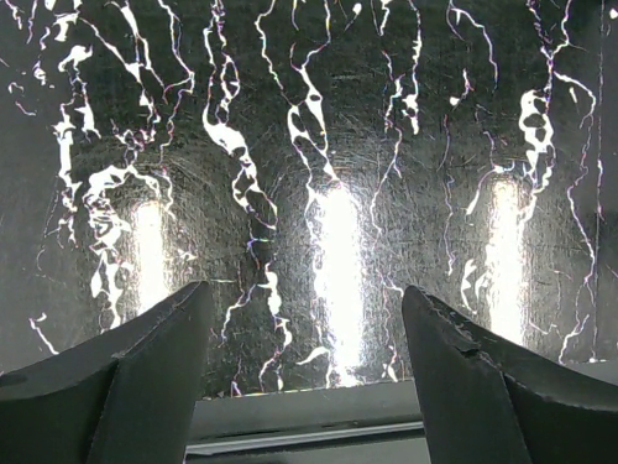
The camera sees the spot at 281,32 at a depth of 0.314 m.
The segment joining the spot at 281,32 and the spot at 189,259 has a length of 0.159 m.
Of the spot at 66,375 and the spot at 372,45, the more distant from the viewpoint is the spot at 372,45.
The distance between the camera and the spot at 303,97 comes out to 0.319 m.
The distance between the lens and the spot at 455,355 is 0.099 m.
